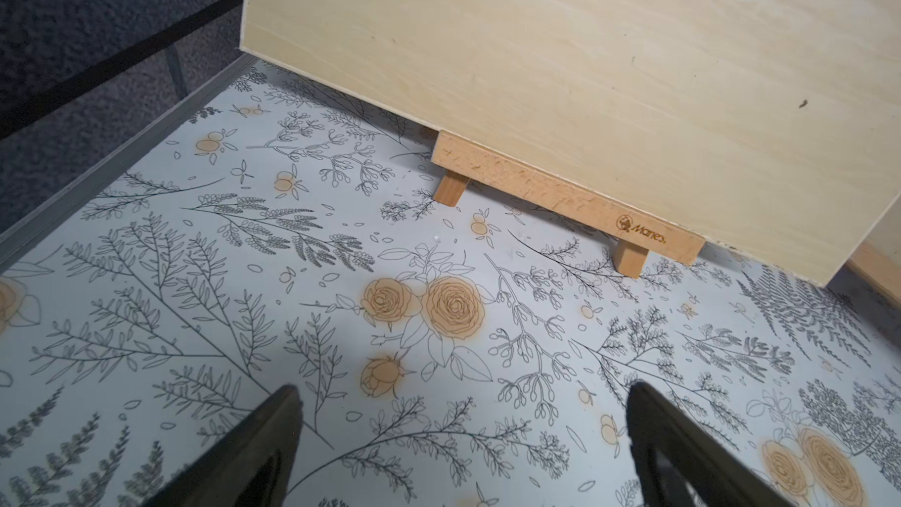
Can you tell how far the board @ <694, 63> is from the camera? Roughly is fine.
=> I'd say 8 inches.
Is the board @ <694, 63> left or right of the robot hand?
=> Right, no doubt.
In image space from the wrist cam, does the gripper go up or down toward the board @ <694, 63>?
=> Head up to aim at the board @ <694, 63>.
